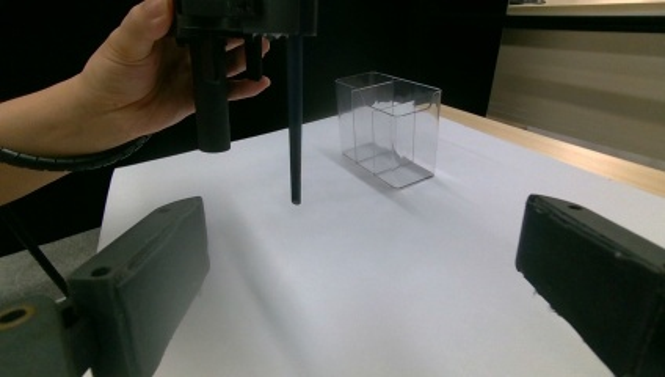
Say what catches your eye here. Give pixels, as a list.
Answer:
- clear box (391,129)
- pen (295,118)

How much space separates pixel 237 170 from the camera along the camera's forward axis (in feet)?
1.511

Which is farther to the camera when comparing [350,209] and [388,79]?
[388,79]

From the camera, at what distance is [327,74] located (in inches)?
38.27

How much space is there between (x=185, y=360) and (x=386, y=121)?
0.881 ft

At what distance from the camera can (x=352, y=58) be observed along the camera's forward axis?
3.207 feet

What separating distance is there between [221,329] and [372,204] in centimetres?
18.7

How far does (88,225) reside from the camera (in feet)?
4.613

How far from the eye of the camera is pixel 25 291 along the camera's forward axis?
1.311 meters

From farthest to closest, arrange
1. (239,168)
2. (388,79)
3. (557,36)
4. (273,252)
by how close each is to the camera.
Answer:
1. (557,36)
2. (239,168)
3. (388,79)
4. (273,252)

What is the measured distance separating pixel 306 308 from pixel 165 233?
0.660 feet

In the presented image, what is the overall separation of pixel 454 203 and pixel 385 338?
172 millimetres

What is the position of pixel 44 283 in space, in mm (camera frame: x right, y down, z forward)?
(-1136, 379, 1339)

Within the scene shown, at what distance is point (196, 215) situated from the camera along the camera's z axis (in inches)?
3.02

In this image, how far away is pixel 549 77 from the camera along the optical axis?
4.299 ft

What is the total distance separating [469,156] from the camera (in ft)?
1.400

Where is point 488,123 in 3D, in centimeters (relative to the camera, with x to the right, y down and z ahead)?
(25.9, -10.6, 56.1)

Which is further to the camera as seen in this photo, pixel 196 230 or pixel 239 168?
pixel 239 168
